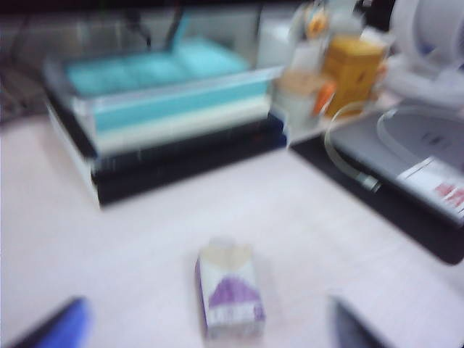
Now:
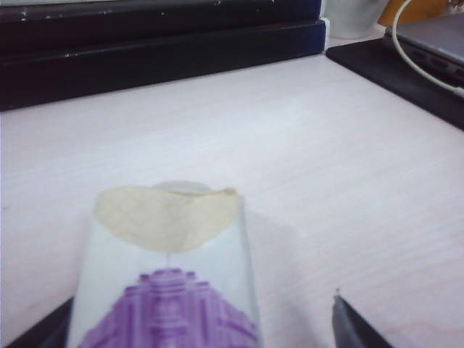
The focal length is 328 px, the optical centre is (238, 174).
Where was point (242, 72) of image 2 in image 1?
[241, 166]
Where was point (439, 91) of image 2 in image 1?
[348, 176]
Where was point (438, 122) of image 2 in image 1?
[344, 197]
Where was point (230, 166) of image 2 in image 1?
[241, 228]
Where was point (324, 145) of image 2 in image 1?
[285, 214]
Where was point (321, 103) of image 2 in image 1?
[285, 187]
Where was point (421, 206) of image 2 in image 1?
[327, 246]
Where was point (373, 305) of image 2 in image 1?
[301, 288]
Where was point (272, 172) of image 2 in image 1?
[261, 231]
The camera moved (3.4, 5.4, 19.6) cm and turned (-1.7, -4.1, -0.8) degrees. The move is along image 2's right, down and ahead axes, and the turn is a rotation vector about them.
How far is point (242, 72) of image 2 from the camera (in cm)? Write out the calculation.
Match in image 1: (241, 166)
Lens distortion: small
With the camera's turn undone = (241, 166) rotated by (1.7, 4.1, 0.8) degrees = (265, 156)
Disparity in y = 156 - 72 = 84 px
Pixels from centre = 156 - 174 = -18 px
Depth = (focal length * move down - pixels from centre * move ahead) / disparity = (328 * 5.4 - (-18) * 19.6) / 84 = (1771.2 - (-352.8)) / 84 = 2124 / 84 = 25.3 cm
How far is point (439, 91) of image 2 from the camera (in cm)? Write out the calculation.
Match in image 1: (348, 176)
Lens distortion: small
With the camera's turn undone = (348, 176) rotated by (1.7, 4.1, 0.8) degrees = (375, 168)
Disparity in y = 168 - 91 = 77 px
Pixels from centre = 168 - 174 = -6 px
Depth = (focal length * move down - pixels from centre * move ahead) / disparity = (328 * 5.4 - (-6) * 19.6) / 77 = (1771.2 - (-117.6)) / 77 = 1888.8 / 77 = 24.5 cm
